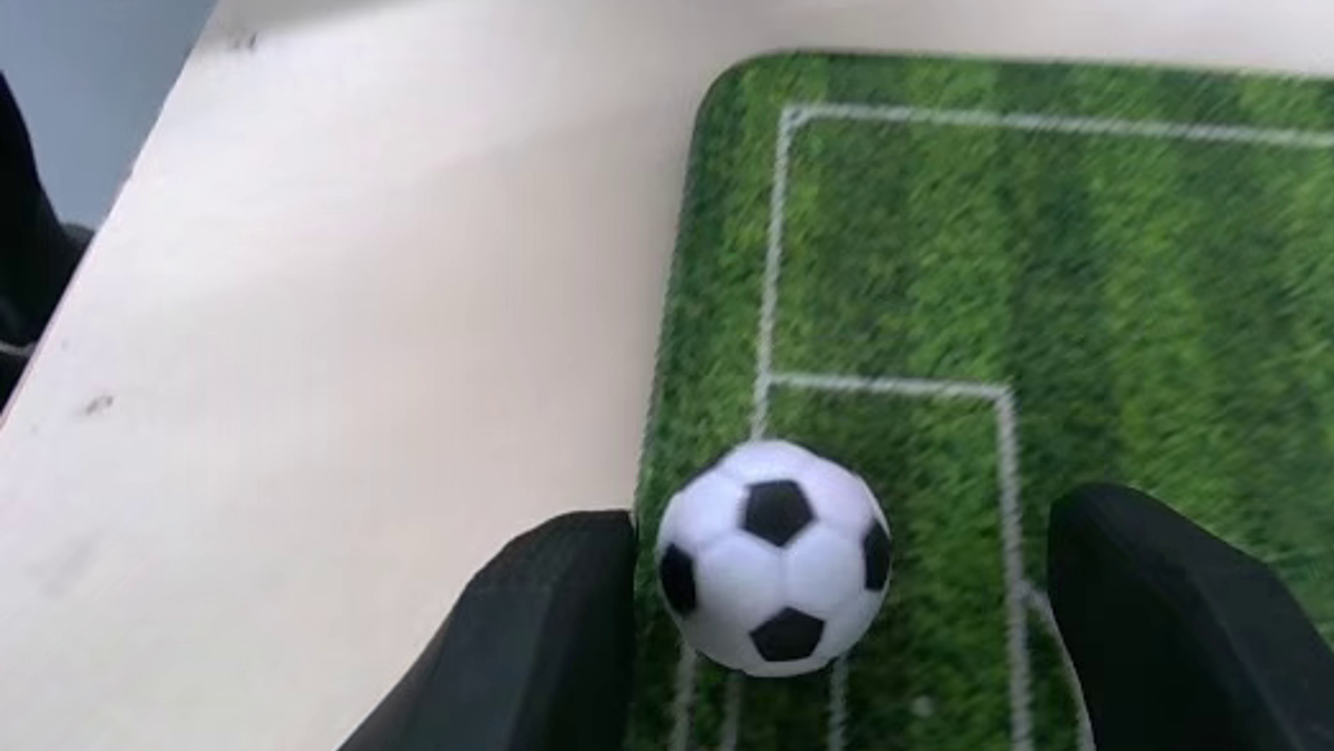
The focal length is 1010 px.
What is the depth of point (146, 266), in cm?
14.4
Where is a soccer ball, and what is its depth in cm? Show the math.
Position in the image: (775, 555)
Opposite edges: (665, 513), (879, 610)
Size in pixels = √((879 - 665)² + (610 - 513)²) = 235 px
True size ≈ 2.3 cm
Depth = focal length × true size / size in pixels = 1010 × 2.3 / 235 = 9.9 cm
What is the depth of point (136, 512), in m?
0.124
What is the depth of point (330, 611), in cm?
11.7
